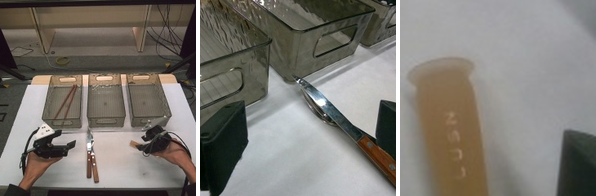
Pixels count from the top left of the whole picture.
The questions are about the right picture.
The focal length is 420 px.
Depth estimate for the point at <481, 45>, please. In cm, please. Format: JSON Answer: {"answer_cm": 14.9}
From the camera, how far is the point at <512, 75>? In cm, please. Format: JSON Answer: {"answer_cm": 14.7}
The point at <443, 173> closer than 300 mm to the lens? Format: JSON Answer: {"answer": true}
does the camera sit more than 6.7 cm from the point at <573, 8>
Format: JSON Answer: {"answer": true}
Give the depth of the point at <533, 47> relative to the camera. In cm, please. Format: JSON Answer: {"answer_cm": 15.1}
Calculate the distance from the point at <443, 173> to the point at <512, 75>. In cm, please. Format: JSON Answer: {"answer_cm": 4.2}
